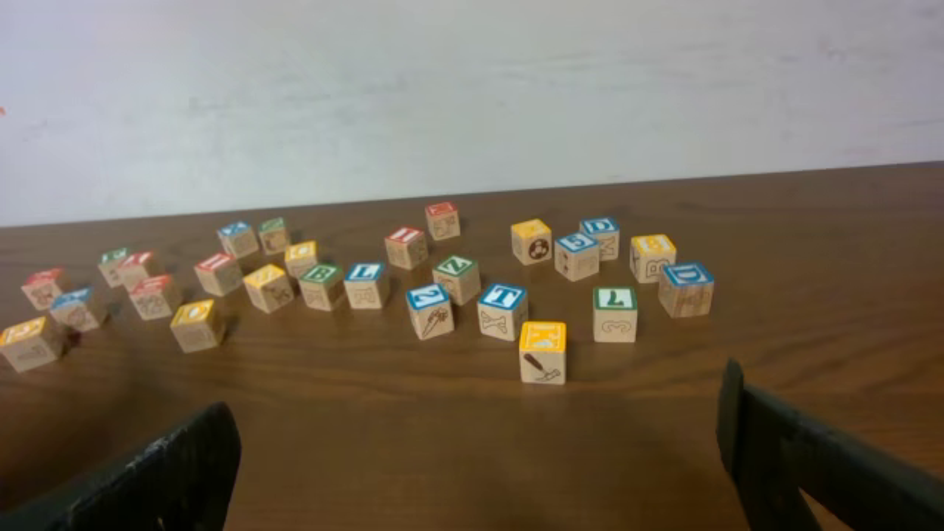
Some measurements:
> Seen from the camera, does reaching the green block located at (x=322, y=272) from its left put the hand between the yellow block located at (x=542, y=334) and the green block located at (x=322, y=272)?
no
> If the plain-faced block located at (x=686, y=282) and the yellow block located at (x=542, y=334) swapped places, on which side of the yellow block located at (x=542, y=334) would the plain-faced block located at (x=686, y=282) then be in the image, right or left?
left
